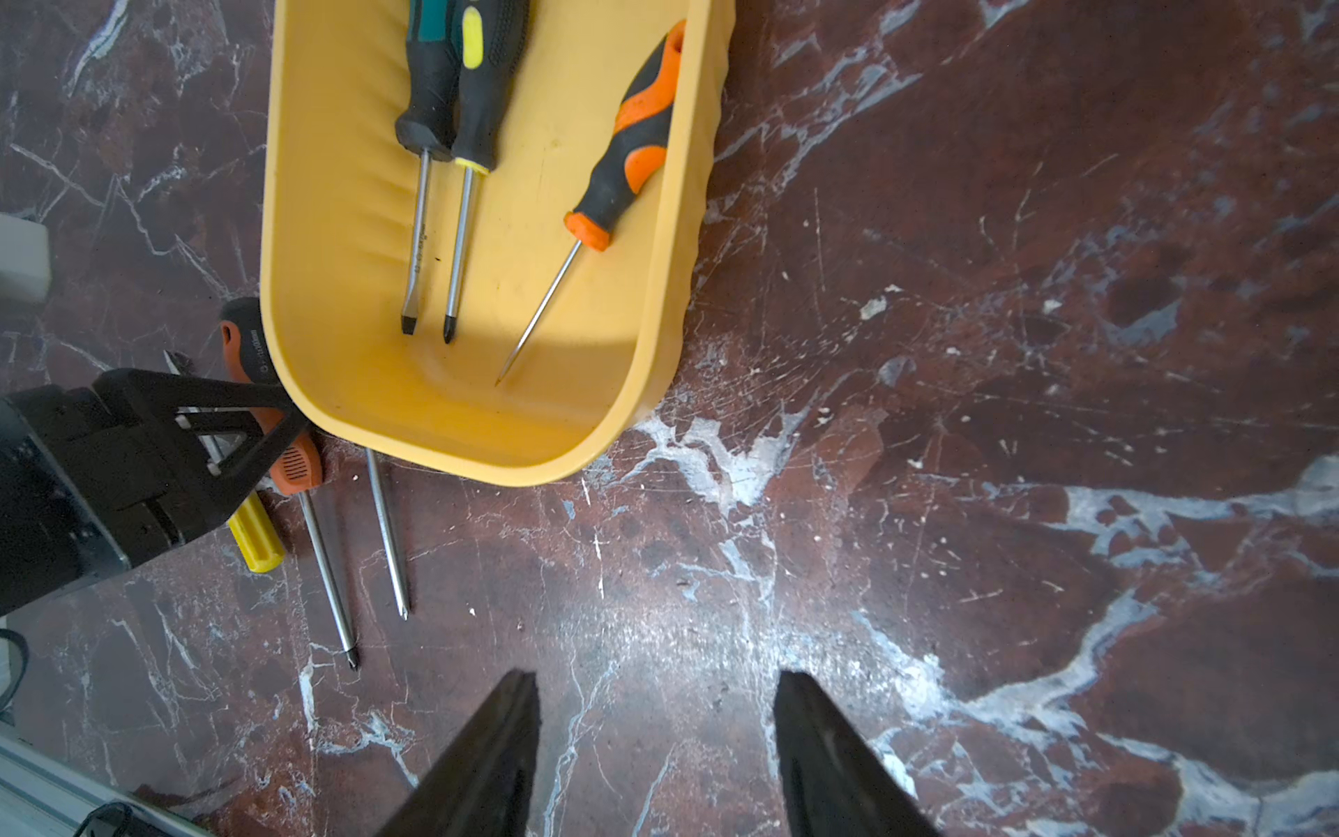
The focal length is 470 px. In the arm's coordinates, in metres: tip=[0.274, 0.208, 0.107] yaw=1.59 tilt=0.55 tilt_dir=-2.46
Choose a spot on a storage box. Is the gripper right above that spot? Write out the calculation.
Storage box: at (340, 217)
Spot straight below the gripper: (744, 546)
Error right in the picture: about -0.162 m
Error up in the picture: about 0.125 m
Picture right, in the arm's axes = (cos(yaw), sin(yaw)) = (cos(1.59), sin(1.59)) = (-0.019, 1.000)
Picture up, in the arm's axes = (-sin(yaw), cos(yaw)) = (-1.000, -0.019)
Move = error right * picture right + error up * picture up = -0.162 * (-0.019, 1.000) + 0.125 * (-1.000, -0.019) = (-0.122, -0.164) m
Goal = tip + move = (0.274, 0.208) + (-0.122, -0.164) = (0.152, 0.044) m
Length of the move = sqrt((-0.122)^2 + (-0.164)^2) = 0.204 m
Lined up (within 0.02 m)? 0.204 >= 0.02, so no
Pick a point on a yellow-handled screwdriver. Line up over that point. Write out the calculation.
Yellow-handled screwdriver: at (253, 539)
Spot straight below the gripper: (744, 546)
Error right in the picture: about -0.277 m
Error up in the picture: about -0.022 m
Picture right, in the arm's axes = (cos(yaw), sin(yaw)) = (cos(1.59), sin(1.59)) = (-0.019, 1.000)
Picture up, in the arm's axes = (-sin(yaw), cos(yaw)) = (-1.000, -0.019)
Move = error right * picture right + error up * picture up = -0.277 * (-0.019, 1.000) + (-0.022) * (-1.000, -0.019) = (0.027, -0.277) m
Goal = tip + move = (0.274, 0.208) + (0.027, -0.277) = (0.301, -0.069) m
Length of the move = sqrt(0.027^2 + (-0.277)^2) = 0.278 m
Lined up before moving (within 0.02 m)? 0.278 >= 0.02, so no
